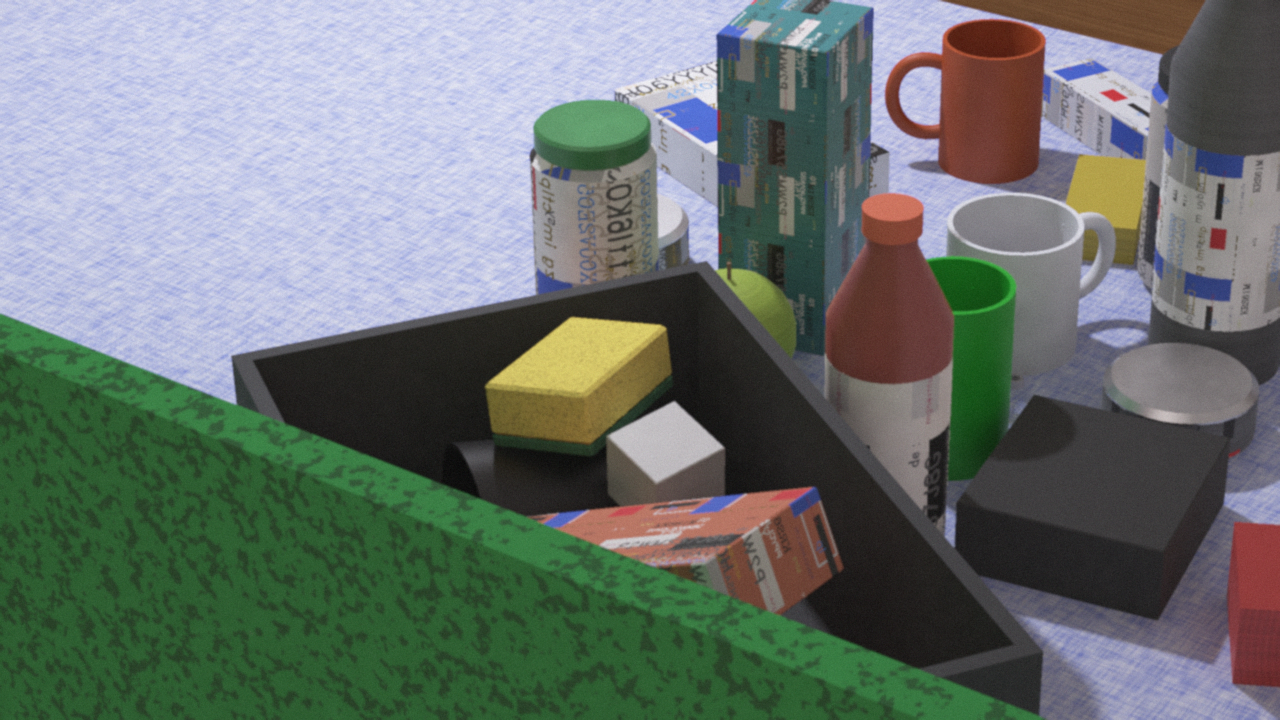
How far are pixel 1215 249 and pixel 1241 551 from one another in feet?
0.77

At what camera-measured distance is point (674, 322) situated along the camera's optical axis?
4.806 feet

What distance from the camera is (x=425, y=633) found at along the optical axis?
89.3 cm

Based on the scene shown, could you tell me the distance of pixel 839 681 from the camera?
0.79 meters

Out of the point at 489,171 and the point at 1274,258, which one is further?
the point at 489,171

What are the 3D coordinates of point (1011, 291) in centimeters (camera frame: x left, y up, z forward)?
(-19.8, 3.7, 146.1)

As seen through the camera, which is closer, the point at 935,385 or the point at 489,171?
the point at 935,385

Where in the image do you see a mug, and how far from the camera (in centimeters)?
(1037, 272), 155.5 centimeters

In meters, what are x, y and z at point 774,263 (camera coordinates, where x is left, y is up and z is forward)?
(-0.078, 0.056, 1.596)

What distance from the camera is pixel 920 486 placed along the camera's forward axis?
54.40 inches

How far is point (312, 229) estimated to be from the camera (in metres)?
1.77

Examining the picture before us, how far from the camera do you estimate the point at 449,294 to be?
168.8 cm

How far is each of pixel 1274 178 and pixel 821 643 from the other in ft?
2.55

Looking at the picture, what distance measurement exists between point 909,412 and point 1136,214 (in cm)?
40.8

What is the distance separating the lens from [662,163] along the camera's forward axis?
1.83 meters

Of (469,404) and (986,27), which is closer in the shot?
(469,404)

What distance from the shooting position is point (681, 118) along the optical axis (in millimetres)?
1812

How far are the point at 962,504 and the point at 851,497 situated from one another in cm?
11.1
